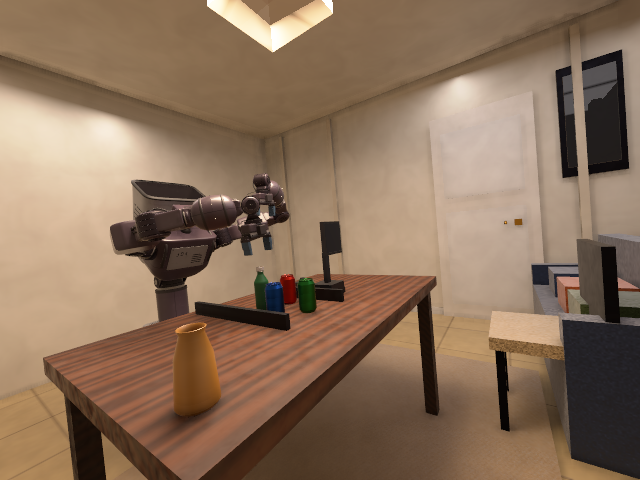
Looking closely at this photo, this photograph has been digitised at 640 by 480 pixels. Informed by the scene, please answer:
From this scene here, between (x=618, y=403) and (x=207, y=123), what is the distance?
433.9 centimetres

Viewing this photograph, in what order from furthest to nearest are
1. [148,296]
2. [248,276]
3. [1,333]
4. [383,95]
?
[248,276] → [383,95] → [148,296] → [1,333]

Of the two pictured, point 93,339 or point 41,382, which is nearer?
point 41,382

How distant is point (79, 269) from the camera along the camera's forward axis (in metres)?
2.452

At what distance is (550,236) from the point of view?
2479mm

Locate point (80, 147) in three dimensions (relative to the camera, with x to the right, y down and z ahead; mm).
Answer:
(-2254, -871, 2509)

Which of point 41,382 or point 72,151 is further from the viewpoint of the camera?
point 72,151

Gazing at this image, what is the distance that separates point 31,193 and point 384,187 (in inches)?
134.84

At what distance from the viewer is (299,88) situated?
301.1 centimetres

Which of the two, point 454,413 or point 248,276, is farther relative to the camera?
point 248,276

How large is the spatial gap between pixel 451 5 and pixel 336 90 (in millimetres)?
1354

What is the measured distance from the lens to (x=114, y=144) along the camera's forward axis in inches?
107.55

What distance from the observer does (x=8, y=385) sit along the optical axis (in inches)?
81.51

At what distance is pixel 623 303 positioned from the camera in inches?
48.87

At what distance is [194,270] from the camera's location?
1.497 meters

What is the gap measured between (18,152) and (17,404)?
1952mm

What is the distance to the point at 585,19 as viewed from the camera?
225.1 centimetres

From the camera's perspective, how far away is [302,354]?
0.650m

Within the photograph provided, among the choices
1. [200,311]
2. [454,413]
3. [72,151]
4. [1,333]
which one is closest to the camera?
[200,311]

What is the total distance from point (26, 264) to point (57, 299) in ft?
1.200

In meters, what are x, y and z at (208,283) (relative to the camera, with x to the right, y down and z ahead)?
(-1.461, 0.570, 3.494)

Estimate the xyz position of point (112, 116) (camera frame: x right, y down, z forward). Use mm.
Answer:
(-2127, -1266, 2732)

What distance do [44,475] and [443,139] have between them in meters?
3.824
